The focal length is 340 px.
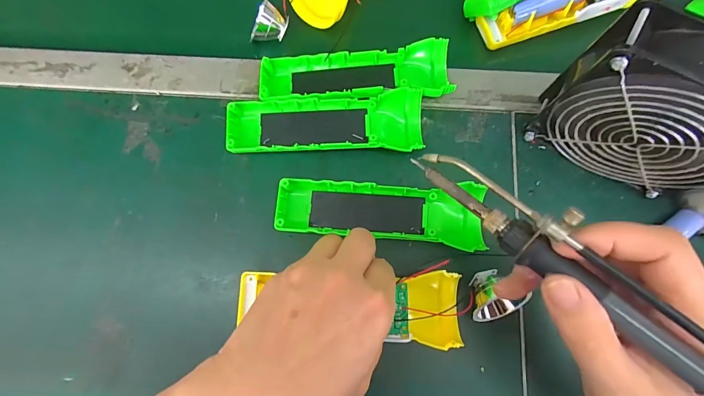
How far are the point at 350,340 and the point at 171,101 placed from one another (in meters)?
0.273

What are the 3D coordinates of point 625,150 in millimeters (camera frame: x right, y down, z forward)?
(195, -34, 245)

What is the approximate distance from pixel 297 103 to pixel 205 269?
0.155m

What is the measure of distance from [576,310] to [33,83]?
46.2 cm

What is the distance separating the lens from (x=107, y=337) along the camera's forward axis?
26.8 cm

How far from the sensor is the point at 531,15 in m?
0.304

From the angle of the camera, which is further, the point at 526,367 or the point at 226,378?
the point at 526,367

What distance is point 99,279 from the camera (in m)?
0.277

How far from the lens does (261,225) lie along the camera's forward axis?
0.287 m

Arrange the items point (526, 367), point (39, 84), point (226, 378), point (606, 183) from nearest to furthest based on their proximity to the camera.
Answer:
point (226, 378) → point (526, 367) → point (606, 183) → point (39, 84)

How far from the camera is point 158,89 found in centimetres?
31.5

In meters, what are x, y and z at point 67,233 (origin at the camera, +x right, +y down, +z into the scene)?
(-0.234, 0.029, 0.282)

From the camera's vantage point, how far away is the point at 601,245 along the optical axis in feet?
0.524

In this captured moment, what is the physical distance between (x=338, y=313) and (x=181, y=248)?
180mm

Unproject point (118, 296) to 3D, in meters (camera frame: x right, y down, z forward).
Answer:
(-0.187, 0.079, 0.276)

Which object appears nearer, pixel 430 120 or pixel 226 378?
pixel 226 378

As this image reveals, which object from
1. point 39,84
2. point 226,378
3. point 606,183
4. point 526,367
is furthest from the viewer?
point 39,84

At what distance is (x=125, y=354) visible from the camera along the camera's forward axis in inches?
10.41

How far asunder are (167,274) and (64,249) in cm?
8.8

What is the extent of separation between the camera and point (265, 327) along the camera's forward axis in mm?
168

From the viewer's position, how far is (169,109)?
312mm

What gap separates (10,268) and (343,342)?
29.9 cm
